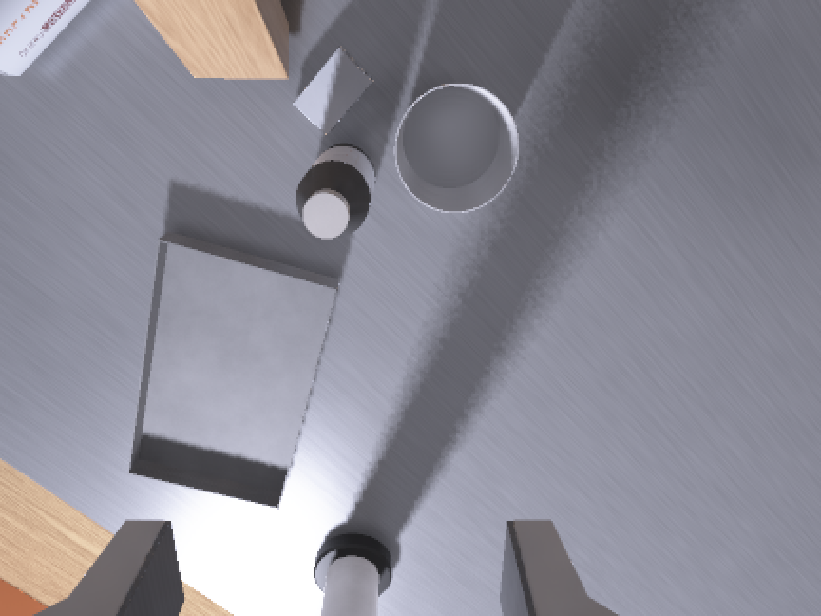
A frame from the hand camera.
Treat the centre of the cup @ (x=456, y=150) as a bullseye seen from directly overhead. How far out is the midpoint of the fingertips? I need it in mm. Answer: 57 mm.
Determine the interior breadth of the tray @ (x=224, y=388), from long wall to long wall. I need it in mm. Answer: 154 mm.
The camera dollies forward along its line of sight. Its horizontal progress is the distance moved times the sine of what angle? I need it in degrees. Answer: 21°.
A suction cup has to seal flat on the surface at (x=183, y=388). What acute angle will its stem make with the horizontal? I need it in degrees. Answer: 90°.
